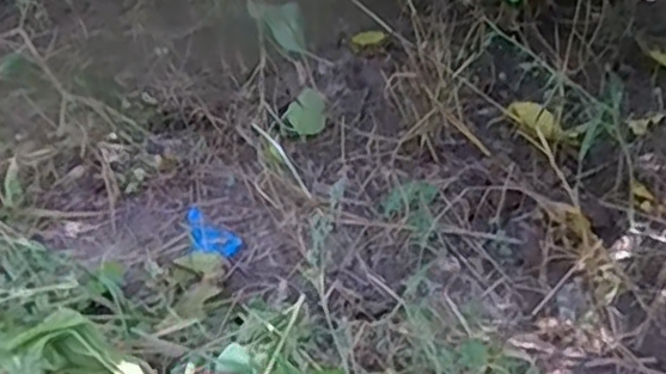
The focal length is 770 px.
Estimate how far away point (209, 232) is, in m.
1.270
